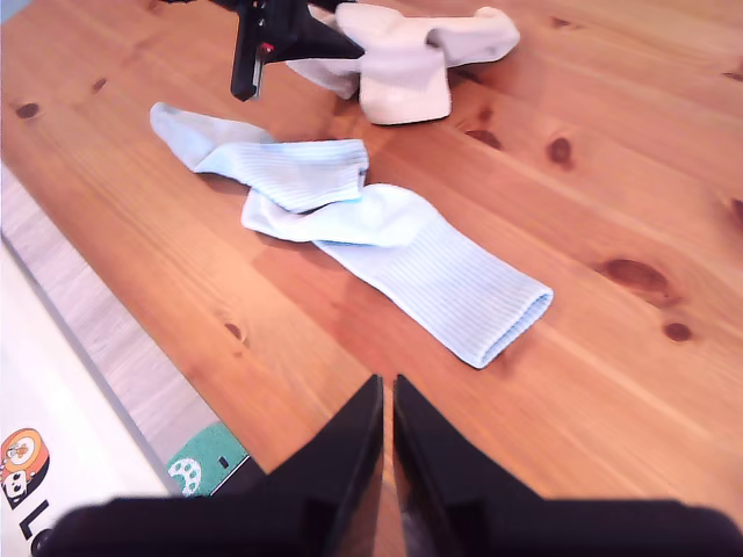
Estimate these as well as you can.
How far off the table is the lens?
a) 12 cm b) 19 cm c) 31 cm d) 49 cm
c
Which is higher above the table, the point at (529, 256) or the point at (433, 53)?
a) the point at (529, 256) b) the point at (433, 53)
b
